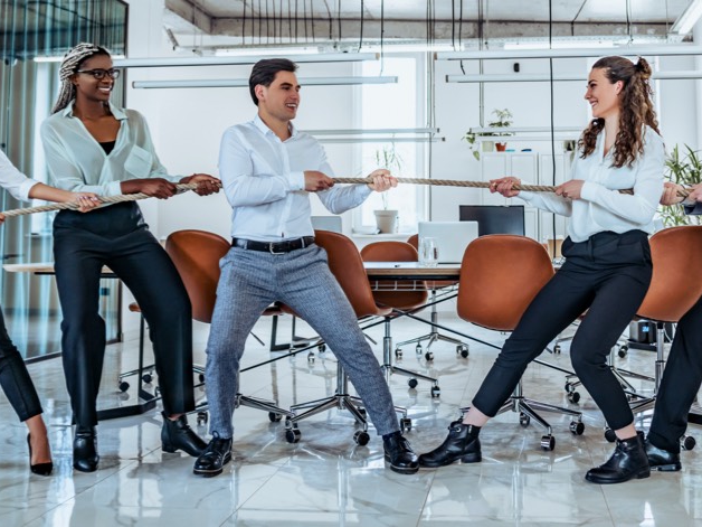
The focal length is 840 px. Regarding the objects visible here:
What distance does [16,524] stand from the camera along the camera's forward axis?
105 inches

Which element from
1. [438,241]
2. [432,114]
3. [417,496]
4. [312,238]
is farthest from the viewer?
[432,114]

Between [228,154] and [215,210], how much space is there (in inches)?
300

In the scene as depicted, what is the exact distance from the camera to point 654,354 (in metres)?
6.66

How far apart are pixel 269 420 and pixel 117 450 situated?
0.77 meters

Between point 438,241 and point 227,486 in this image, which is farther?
point 438,241

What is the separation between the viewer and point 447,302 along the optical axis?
33.7 feet

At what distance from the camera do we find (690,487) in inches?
111

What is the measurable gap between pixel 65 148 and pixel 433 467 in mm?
1858

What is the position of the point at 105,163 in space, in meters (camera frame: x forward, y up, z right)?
(3.40, 0.39, -0.95)

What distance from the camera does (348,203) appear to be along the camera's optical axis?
347cm

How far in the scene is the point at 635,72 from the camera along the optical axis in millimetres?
2944

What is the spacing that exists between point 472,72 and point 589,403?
770 cm

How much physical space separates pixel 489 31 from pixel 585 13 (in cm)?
129

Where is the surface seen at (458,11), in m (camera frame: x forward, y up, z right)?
(10.92, 3.31, 1.42)

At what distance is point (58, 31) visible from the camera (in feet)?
22.8

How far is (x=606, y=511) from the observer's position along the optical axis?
2.58 metres

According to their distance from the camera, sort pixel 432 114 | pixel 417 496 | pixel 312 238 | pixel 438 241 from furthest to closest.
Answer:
pixel 432 114
pixel 438 241
pixel 312 238
pixel 417 496

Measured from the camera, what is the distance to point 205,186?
11.4 feet

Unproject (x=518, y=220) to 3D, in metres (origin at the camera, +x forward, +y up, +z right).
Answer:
(7.24, 0.37, 1.47)

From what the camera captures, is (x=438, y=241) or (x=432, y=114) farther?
(x=432, y=114)

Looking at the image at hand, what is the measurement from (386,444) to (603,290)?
3.32 ft
